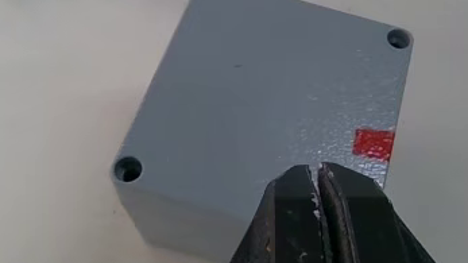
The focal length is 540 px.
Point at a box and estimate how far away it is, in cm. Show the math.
Position in the image: (266, 115)
Endpoints: (143, 99), (388, 166)
Apparent size = √((388 - 143)² + (166 - 99)²) = 254 px
Real size ≈ 6.9 cm
Depth = focal length · real size / apparent size = 540 · 6.9 / 254 = 14.7 cm
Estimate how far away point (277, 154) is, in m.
0.145
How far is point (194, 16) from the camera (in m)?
0.162
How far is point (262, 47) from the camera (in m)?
0.159
